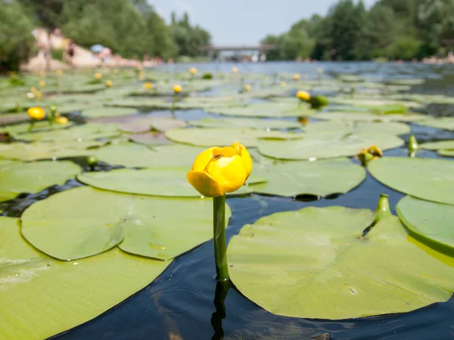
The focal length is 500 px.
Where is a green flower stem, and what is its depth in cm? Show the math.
Pixel: (219, 237)
Endpoints: (218, 196), (222, 280)
Apparent size = sqrt((222 - 218)**2 + (280 - 196)**2) = 84 px
Real size ~ 6.8 cm
Depth = focal length * real size / apparent size = 500 * 6.8 / 84 = 40.5 cm
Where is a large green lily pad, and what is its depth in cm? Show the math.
Pixel: (115, 223)
Endpoints: (23, 224), (227, 217)
Apparent size = sqrt((227 - 23)**2 + (224 - 217)**2) = 204 px
Real size ~ 21.7 cm
Depth = focal length * real size / apparent size = 500 * 21.7 / 204 = 53.2 cm
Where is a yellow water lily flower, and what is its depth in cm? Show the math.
Pixel: (220, 170)
Endpoints: (190, 183), (250, 156)
Apparent size = sqrt((250 - 190)**2 + (183 - 156)**2) = 66 px
Real size ~ 4.9 cm
Depth = focal length * real size / apparent size = 500 * 4.9 / 66 = 37.1 cm
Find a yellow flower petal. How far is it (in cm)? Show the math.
Pixel: (204, 183)
Endpoints: (187, 173), (222, 195)
Apparent size = sqrt((222 - 187)**2 + (195 - 173)**2) = 41 px
Real size ~ 3.1 cm
Depth = focal length * real size / apparent size = 500 * 3.1 / 41 = 37.8 cm
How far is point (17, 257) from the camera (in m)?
0.471
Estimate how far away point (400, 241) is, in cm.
48.8
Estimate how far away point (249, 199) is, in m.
0.639
